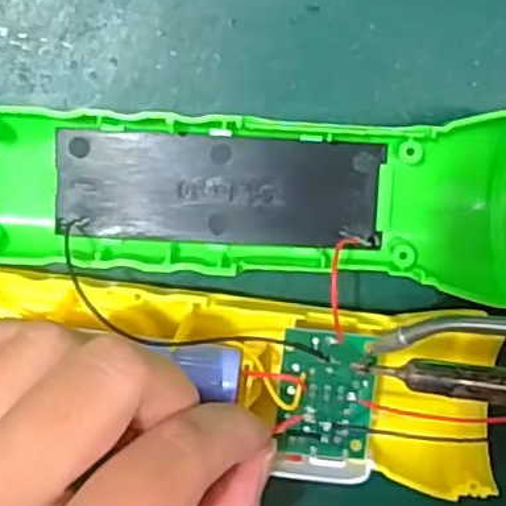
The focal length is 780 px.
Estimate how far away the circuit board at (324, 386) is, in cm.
20.9
